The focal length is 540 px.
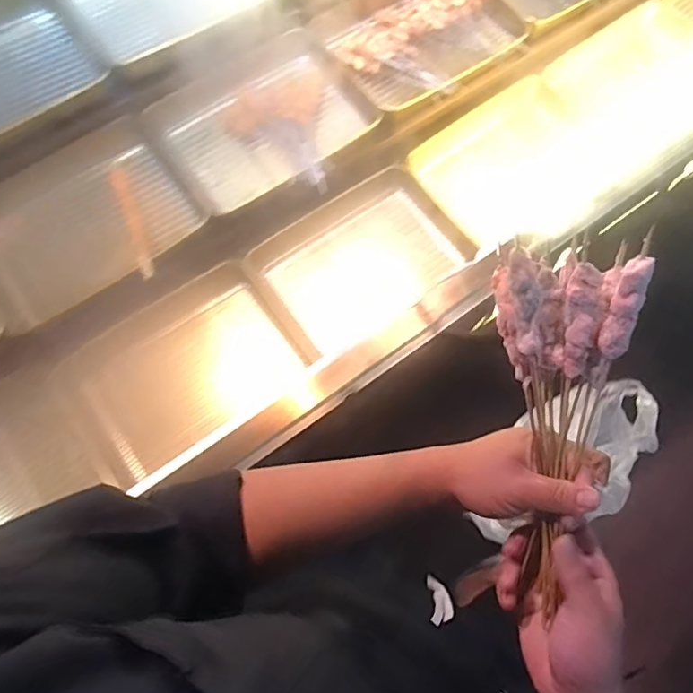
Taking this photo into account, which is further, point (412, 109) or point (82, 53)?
point (82, 53)

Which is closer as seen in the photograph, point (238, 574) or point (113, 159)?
point (238, 574)

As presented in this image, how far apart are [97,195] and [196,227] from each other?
0.678 feet

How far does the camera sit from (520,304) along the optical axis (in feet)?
1.135

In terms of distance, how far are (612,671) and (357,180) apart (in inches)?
32.51

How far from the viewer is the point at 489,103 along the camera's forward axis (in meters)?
1.065

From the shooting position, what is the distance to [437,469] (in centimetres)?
43.2

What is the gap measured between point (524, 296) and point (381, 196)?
2.428 feet

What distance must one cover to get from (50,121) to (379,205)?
56.6 cm

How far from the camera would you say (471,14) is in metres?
1.038

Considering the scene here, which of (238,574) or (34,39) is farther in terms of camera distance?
(34,39)

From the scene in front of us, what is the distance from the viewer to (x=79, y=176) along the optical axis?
103.4 centimetres

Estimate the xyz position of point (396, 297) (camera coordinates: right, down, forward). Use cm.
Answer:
(10.7, -9.9, 105.8)

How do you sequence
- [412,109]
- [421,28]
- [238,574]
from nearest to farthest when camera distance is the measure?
[238,574], [412,109], [421,28]

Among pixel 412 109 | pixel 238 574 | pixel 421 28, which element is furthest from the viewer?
pixel 421 28

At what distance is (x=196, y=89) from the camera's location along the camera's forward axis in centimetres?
101.4

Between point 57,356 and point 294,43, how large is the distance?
69.1cm

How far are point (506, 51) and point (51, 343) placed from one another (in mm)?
954

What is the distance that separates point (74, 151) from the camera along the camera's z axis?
1.021 meters

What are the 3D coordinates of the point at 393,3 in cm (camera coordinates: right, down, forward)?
(10.2, -70.0, 107.6)

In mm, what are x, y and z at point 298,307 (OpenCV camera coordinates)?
(-84, -79, 1076)

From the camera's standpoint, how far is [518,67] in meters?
1.057

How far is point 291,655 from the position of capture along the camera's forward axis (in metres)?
0.279
